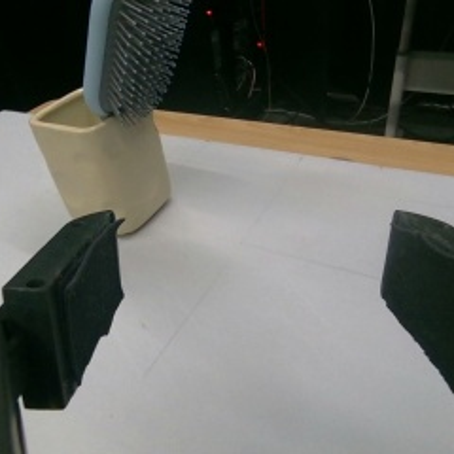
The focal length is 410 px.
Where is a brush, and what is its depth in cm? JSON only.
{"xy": [137, 27], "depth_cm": 25.5}
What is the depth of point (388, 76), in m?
1.584
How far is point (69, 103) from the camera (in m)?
0.361
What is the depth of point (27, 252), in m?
0.369
